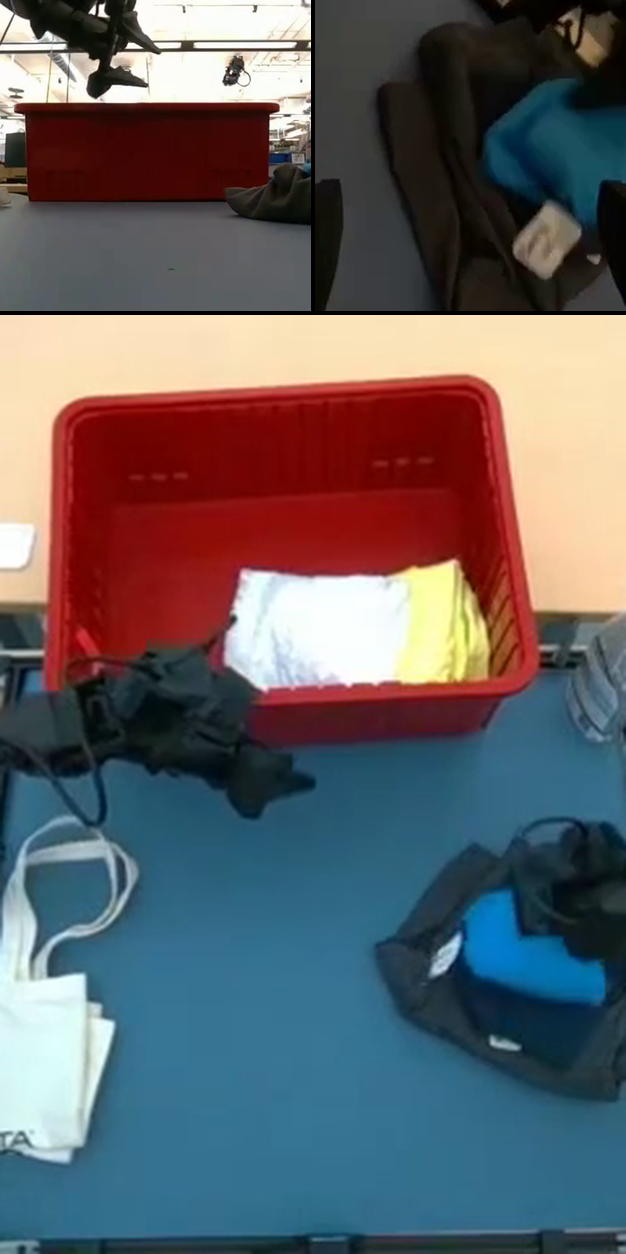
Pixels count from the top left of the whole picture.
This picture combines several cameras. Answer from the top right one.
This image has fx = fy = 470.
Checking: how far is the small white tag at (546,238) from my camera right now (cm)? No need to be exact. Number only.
38
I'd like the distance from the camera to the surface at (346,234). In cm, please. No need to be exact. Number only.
33
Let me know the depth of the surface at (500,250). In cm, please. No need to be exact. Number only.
38
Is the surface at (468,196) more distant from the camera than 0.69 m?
No.
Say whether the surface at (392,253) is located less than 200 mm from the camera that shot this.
No.
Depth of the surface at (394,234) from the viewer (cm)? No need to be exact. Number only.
36
